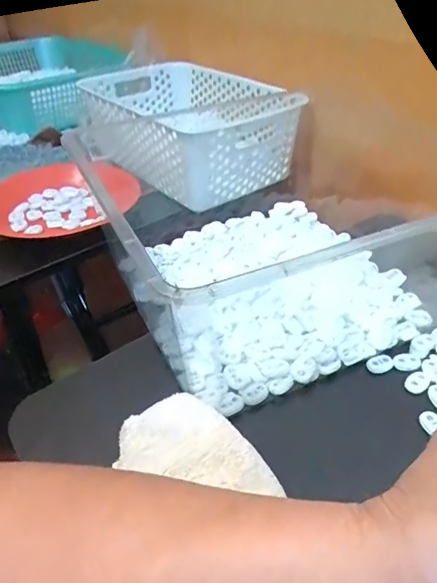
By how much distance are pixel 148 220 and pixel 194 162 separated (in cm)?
9.5

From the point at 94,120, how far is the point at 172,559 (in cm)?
67.6

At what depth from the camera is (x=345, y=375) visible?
37.3 centimetres

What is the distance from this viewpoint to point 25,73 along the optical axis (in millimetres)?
1111

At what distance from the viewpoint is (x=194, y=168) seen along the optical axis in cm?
56.6

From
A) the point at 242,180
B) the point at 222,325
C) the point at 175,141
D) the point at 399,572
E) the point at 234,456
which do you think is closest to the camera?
the point at 399,572

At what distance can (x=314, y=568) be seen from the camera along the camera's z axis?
0.188 metres

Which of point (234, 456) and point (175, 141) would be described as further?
point (175, 141)

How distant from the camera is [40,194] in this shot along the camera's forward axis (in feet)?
2.011

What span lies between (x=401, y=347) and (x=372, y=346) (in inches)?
1.06

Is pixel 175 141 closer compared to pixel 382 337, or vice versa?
pixel 382 337

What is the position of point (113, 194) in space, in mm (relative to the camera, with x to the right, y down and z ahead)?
(-154, -142, 676)

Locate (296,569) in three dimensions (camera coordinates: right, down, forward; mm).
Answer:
(32, 114, 189)

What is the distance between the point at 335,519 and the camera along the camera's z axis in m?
0.199

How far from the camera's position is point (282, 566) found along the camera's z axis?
0.622 feet

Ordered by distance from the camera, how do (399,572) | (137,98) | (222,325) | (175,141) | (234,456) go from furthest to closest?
(137,98) → (175,141) → (222,325) → (234,456) → (399,572)

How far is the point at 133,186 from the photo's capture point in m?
0.693

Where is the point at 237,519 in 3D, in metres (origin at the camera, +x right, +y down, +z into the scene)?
(0.009, 0.104, 0.210)

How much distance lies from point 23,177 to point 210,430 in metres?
0.501

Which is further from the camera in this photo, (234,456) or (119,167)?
(119,167)

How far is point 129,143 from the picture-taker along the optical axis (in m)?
0.627

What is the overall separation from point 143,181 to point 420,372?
0.464 meters

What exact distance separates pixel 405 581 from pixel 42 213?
53.8 centimetres
